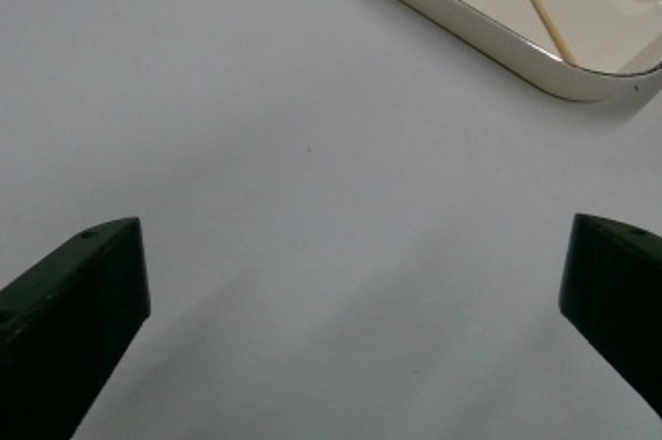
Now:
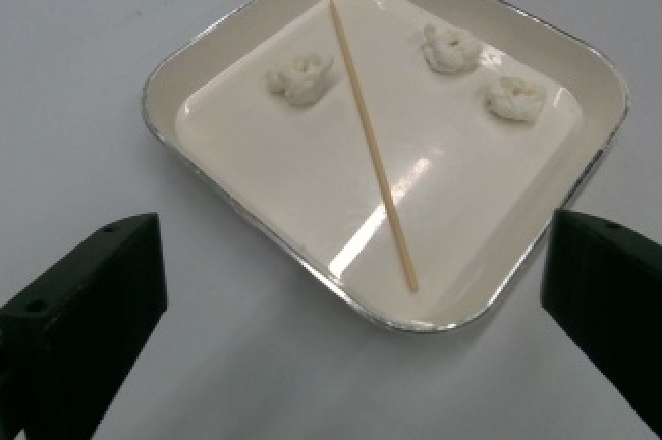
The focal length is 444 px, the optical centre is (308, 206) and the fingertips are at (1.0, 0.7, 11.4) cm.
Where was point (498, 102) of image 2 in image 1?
out of view
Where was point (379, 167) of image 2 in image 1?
[539, 5]
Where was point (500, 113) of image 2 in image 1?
out of view
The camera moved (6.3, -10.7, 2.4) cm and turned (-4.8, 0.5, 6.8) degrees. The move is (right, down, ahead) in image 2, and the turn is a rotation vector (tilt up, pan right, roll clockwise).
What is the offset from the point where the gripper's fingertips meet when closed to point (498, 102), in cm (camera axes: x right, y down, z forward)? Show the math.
Match in image 1: out of view, so can't triangulate
Estimated depth ≈ 17.8 cm
Right of the camera = (x − centre x) × depth ÷ focal length = (498 − 308) × 17.8 ÷ 444 = 7.6 cm
Down from the camera = (y − centre y) × depth ÷ focal length = (102 − 206) × 17.8 ÷ 444 = -4.2 cm
From the fingertips = (right, down, depth) − fingertips = (7.6, -4.2, 17.8) − (1.0, 0.7, 11.4) = (6.6, -4.9, 6.4) cm
Between the fingers? no
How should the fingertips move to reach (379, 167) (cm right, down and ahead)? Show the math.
Match in image 1: (539, 5)
Lens distortion: small
Corrected for the turn = (539, 5) rotated by (4.8, -0.5, -6.8) degrees = (516, -68)
Shift in y = -68 − 167 = -235 px
Pixels from centre = -68 − 206 = -274 px
Depth = (focal length × move down − pixels from centre × move ahead) ÷ shift = (444 × (-10.7) − (-274) × 2.4) ÷ (-235) = (-4750.8 − (-657.6)) ÷ (-235) = -4093.2 ÷ (-235) = 17.4 cm
Right of the camera = (x − centre x) × depth ÷ focal length = (379 − 308) × 17.4 ÷ 444 = 2.8 cm
Down from the camera = (y − centre y) × depth ÷ focal length = (167 − 206) × 17.4 ÷ 444 = -1.5 cm
From the fingertips = (right, down, depth) − fingertips = (2.8, -1.5, 17.4) − (1.0, 0.7, 11.4) = (1.8, -2.2, 6.0) cm
Between the fingers? no
